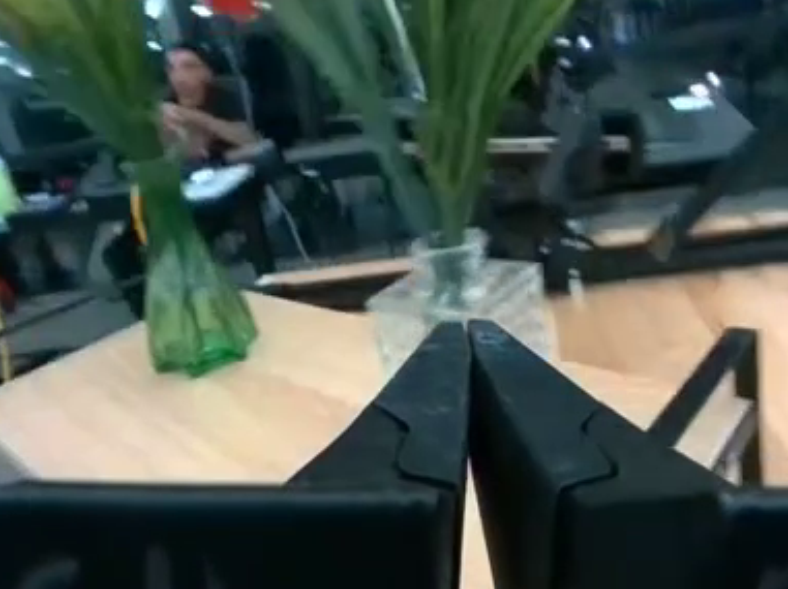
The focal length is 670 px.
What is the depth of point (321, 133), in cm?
125.3
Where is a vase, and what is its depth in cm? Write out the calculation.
Position in the image: (195, 308)
Opposite edges: (179, 165), (206, 370)
Span in the image = √((206 − 179)² + (370 − 165)²) = 207 px
Actual span ≈ 12.1 cm
Depth = focal length × actual span ÷ span in the image = 670 × 12.1 ÷ 207 = 39.2 cm
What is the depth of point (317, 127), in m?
1.246
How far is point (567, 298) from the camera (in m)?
0.752
